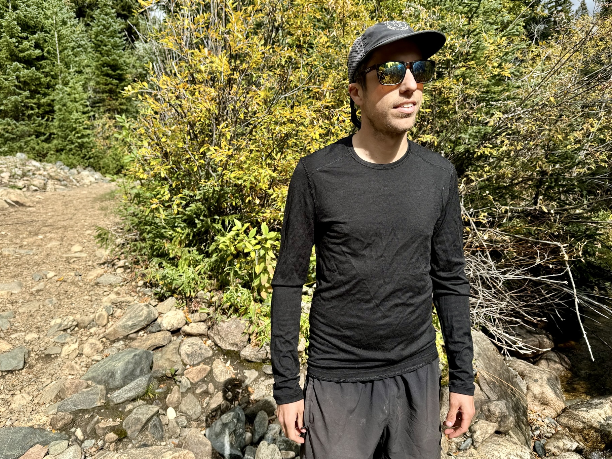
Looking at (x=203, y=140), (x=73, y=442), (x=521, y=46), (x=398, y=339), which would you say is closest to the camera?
(x=398, y=339)

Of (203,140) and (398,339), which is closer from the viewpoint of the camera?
(398,339)

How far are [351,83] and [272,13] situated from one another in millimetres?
3455

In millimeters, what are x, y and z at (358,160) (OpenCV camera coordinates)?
(205, -268, 1559)

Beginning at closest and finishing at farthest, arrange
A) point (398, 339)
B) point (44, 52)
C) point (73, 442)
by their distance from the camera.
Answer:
point (398, 339) → point (73, 442) → point (44, 52)

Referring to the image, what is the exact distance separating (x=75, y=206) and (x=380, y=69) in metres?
8.09

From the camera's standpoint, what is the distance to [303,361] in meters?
3.68

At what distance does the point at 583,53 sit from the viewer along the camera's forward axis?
4.98 metres

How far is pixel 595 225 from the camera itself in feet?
16.1

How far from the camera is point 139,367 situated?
349cm

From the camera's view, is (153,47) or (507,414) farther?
(153,47)

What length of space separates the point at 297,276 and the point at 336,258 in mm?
168

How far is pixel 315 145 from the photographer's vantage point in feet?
13.5

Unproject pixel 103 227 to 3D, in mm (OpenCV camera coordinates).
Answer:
(-3294, -33, 6451)

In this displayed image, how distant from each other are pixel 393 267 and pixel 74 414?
9.58 feet

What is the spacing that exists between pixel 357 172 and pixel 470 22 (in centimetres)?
492

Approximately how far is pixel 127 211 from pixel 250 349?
2.54 m

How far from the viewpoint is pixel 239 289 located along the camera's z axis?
4.08 m

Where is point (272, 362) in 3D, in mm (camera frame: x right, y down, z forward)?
(-128, 509, 1525)

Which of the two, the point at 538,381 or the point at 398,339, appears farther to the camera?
the point at 538,381

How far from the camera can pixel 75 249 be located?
224 inches

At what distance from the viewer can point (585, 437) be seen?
156 inches

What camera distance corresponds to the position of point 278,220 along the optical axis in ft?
14.4
